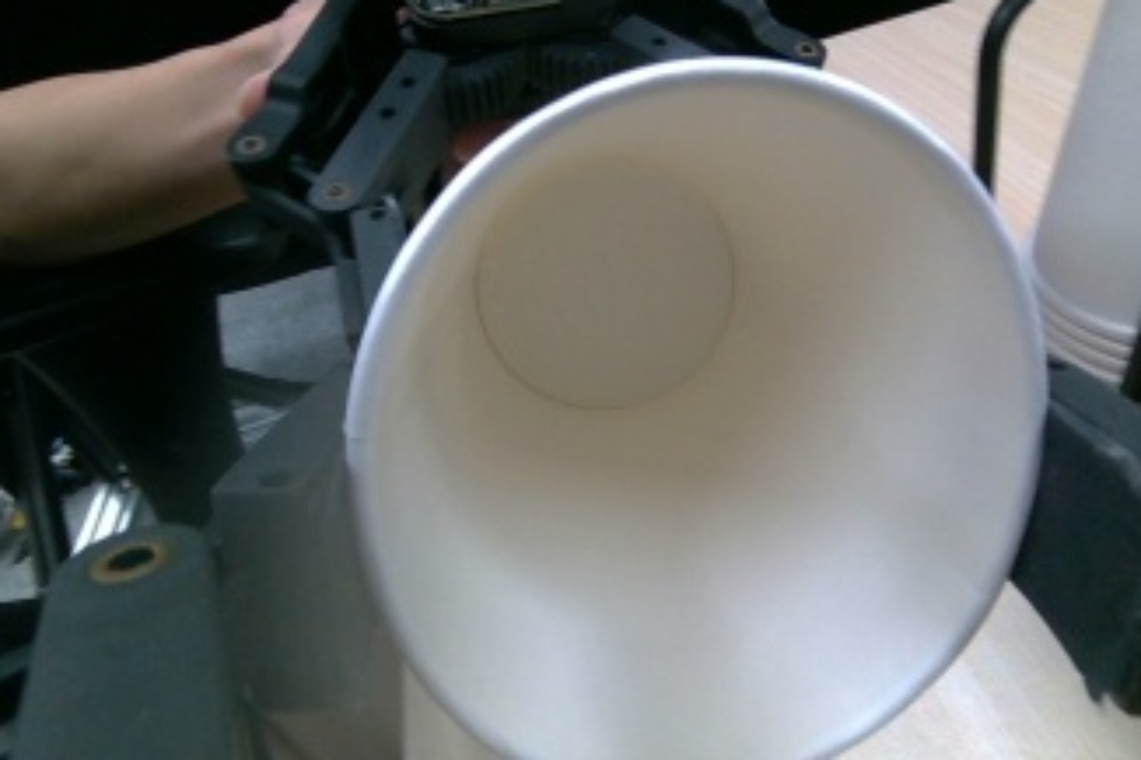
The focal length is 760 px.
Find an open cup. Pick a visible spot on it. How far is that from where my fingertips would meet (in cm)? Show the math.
Where the fingertips would meet: pixel (685, 383), depth: about 11.2 cm
Open cup: pixel (691, 394), depth: about 14.4 cm
Forward = object depth - fingertip depth = 14.4 - 11.2 = 3.2 cm
Right of the fingertips: about 0.4 cm
Down from the fingertips: about 0.4 cm
Total distance = sqrt(forward^2 + right^2 + down^2) = sqrt(3.2^2 + 0.4^2 + 0.4^2) = 3.2 cm
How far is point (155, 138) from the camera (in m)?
0.315
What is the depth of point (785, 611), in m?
0.094
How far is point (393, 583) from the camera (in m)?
0.072
